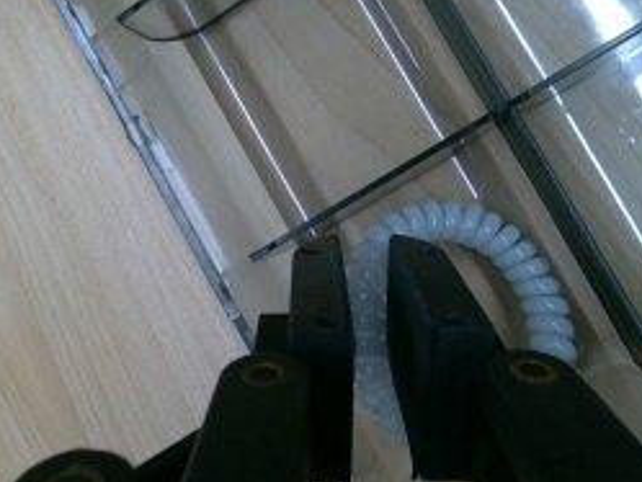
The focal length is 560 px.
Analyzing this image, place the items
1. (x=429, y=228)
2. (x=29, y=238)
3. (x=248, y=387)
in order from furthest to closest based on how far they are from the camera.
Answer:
(x=29, y=238)
(x=429, y=228)
(x=248, y=387)

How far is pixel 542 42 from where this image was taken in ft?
0.42

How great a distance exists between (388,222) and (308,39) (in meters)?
0.05

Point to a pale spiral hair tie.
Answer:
(506,269)

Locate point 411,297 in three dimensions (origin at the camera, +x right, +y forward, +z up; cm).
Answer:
(1.4, 8.4, -0.9)

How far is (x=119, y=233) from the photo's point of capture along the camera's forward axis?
150mm

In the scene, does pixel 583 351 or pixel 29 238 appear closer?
pixel 583 351

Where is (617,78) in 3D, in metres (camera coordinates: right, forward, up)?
(0.066, 0.125, 0.036)

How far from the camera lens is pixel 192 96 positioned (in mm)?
144

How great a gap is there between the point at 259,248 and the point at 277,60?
0.05 meters

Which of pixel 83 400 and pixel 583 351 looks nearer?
pixel 583 351

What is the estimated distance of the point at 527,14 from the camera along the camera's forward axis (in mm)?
128

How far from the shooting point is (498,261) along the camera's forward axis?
0.11 m

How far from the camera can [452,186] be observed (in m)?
0.13

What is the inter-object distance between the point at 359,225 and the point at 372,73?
37 millimetres

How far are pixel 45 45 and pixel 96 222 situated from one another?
0.165ft

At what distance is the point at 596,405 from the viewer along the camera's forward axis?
6.3cm

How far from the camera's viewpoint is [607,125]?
126 mm
